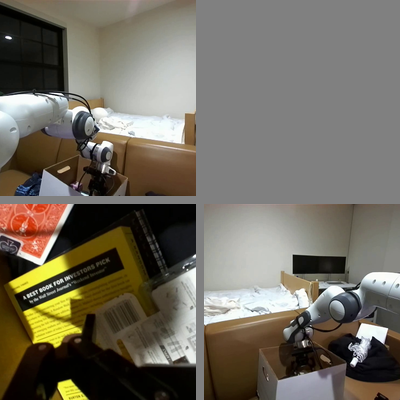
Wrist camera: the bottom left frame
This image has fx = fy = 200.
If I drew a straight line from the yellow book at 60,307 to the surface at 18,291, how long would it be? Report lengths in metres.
0.048 metres.
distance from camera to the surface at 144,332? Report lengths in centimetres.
18.0 centimetres.
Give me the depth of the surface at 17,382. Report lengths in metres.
0.086 metres.
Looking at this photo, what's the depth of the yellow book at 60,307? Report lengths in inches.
8.0 inches.
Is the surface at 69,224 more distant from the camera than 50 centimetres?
No.
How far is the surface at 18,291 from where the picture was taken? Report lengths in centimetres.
21.2 centimetres.
